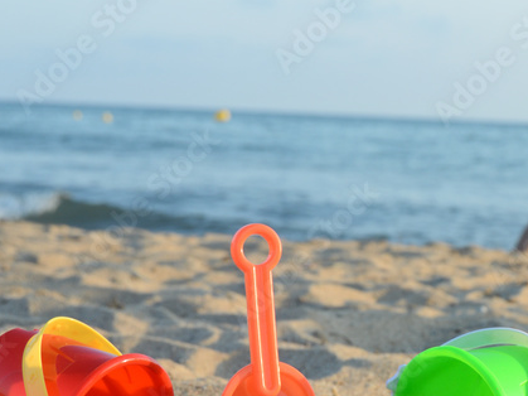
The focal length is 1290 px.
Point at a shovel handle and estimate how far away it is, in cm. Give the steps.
Pixel: (260, 305)
Endpoints: (253, 225), (267, 395)
Size in pixels = sqrt((267 - 253)^2 + (395 - 225)^2) = 171 px
Actual size: about 13.8 cm
Distance from the camera = focal length * actual size / size in pixels = 1290 * 13.8 / 171 = 104.1 cm
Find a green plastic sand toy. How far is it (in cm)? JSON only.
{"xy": [488, 384], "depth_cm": 102.7}
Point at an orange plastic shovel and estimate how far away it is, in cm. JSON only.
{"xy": [265, 381], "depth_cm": 105.0}
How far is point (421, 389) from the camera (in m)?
1.099
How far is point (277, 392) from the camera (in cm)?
106.3
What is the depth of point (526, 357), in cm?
104.8
